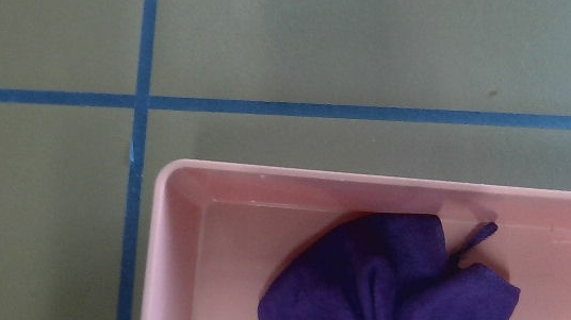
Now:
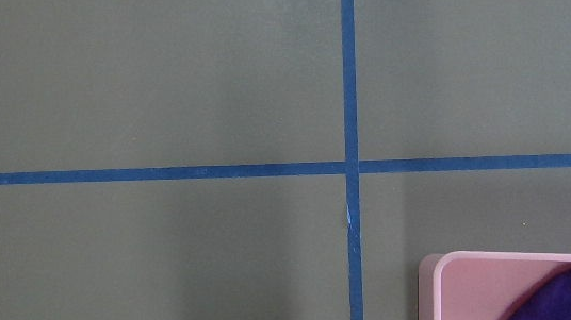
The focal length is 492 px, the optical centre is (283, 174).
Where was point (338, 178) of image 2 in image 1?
[126, 111]
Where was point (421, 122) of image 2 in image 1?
[219, 62]
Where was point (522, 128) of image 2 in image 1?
[320, 76]
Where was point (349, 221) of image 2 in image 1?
[132, 159]
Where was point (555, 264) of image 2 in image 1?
[339, 215]
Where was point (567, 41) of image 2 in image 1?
out of view
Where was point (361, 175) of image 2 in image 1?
[150, 111]
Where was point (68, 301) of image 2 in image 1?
out of view
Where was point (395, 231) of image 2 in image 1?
hidden
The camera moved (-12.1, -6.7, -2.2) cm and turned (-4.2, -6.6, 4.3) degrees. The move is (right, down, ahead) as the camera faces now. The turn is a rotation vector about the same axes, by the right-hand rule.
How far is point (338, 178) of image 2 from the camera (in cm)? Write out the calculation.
Same point in image 1: (126, 111)
Lens distortion: small
With the camera's turn undone = (126, 111) rotated by (4.2, 6.6, -4.3) degrees = (180, 86)
Shift in x = 180 - 338 = -158 px
Pixels from centre = 180 - 283 = -103 px
Depth = (focal length * move right - pixels from centre * move ahead) / shift = (492 * (-12.1) - (-103) * (-2.2)) / (-158) = (-5953.2 - 226.6) / (-158) = -6179.8 / (-158) = 39.1 cm
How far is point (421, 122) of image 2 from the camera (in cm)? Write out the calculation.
Same point in image 1: (219, 62)
Lens distortion: small
With the camera's turn undone = (219, 62) rotated by (4.2, 6.6, -4.3) degrees = (266, 28)
Shift in x = 266 - 421 = -155 px
Pixels from centre = 266 - 283 = -17 px
Depth = (focal length * move right - pixels from centre * move ahead) / shift = (492 * (-12.1) - (-17) * (-2.2)) / (-155) = (-5953.2 - 37.4) / (-155) = -5990.6 / (-155) = 38.6 cm
